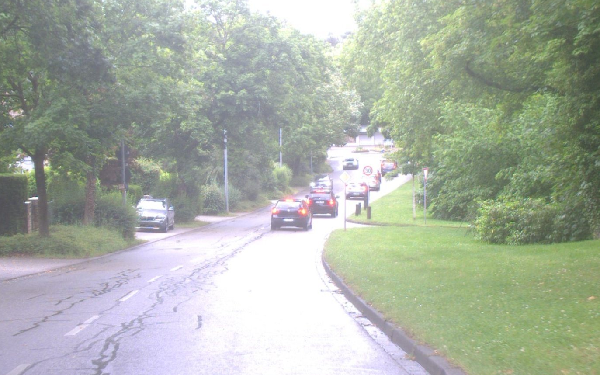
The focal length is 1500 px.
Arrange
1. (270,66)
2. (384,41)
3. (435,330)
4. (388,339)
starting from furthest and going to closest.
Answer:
(270,66), (384,41), (388,339), (435,330)

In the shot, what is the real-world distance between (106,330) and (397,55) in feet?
176

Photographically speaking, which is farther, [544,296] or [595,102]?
[595,102]

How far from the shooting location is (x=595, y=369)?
459 inches

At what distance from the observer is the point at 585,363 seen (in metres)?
11.8

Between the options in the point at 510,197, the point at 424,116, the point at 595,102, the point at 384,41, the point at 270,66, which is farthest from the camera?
the point at 270,66

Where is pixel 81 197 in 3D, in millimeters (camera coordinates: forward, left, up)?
(55046, 8045, -357)

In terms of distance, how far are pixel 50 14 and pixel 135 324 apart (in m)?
16.6

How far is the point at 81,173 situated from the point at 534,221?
809 inches

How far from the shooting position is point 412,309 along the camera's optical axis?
17403 millimetres

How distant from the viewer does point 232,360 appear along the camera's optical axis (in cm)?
1385

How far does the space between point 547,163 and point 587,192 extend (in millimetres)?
4985

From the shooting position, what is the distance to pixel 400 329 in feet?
55.6

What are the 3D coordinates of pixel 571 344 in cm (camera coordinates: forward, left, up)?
(1273, -229, -132)

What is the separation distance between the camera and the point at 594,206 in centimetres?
4209

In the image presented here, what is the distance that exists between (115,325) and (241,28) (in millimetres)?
59526

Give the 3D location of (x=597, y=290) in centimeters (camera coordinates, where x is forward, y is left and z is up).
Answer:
(1624, -321, -111)

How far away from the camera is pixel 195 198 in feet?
255

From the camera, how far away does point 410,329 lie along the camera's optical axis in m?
16.1

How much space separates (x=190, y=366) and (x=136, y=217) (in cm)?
4237

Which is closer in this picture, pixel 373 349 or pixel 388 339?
pixel 373 349

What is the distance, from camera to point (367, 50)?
6993 centimetres

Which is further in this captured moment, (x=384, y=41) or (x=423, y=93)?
(x=384, y=41)
